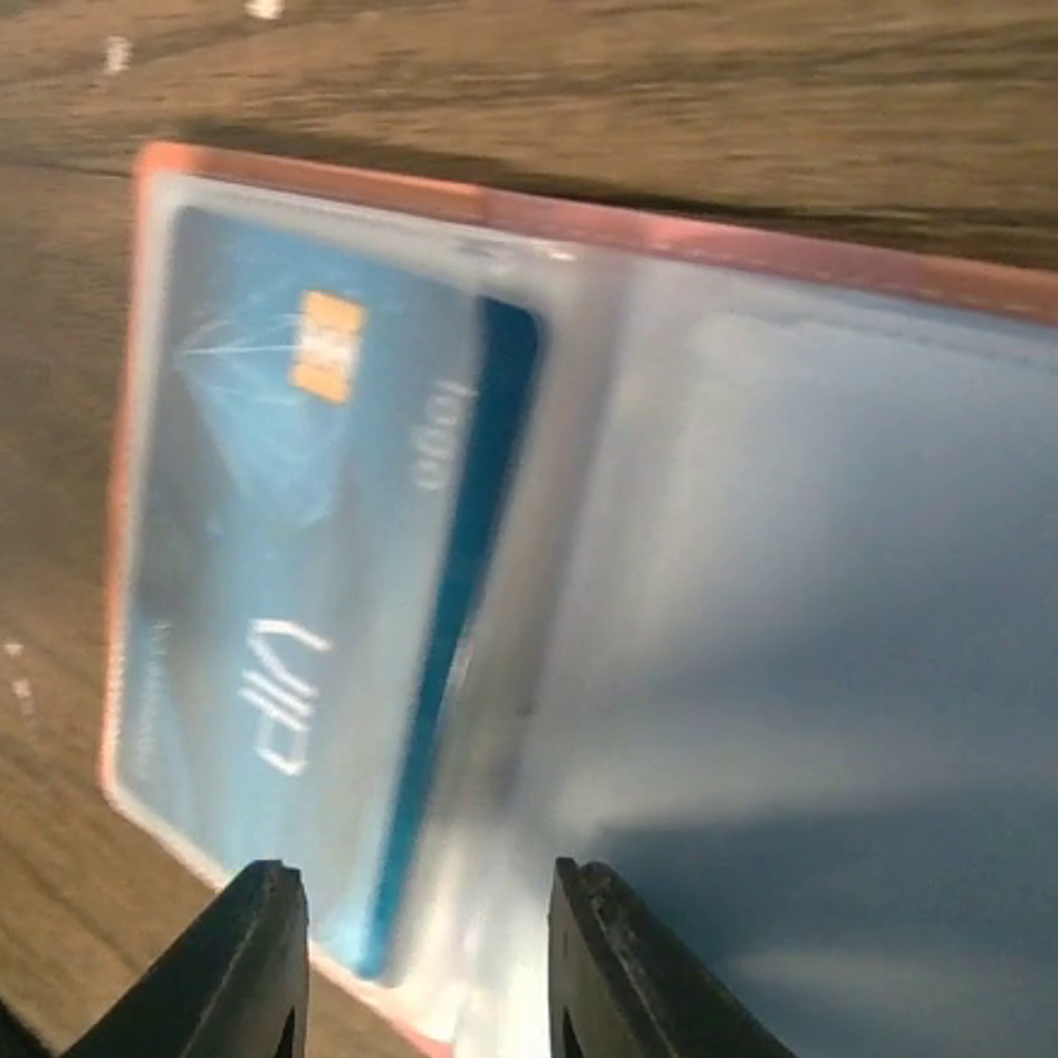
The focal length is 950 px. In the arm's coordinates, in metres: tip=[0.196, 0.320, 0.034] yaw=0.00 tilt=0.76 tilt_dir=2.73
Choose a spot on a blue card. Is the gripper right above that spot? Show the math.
Blue card: pixel (346, 392)
Where the gripper would land: (494, 881)
Offset right in the image ~ -0.017 m
Offset up in the image ~ 0.053 m
Image right, in the arm's axes = (cos(yaw), sin(yaw)) = (cos(0.00), sin(0.00)) = (1.000, 0.000)
Image up, in the arm's axes = (-sin(yaw), cos(yaw)) = (0.000, 1.000)
Move = offset right * image right + offset up * image up = -0.017 * (1.000, 0.000) + 0.053 * (0.000, 1.000) = (-0.017, 0.053) m
Target = tip + move = (0.196, 0.320) + (-0.017, 0.053) = (0.179, 0.373) m
Distance to move = sqrt((-0.017)**2 + 0.053**2) = 0.056 m
Lined up (within 0.02 m)? 0.056 >= 0.02, so no
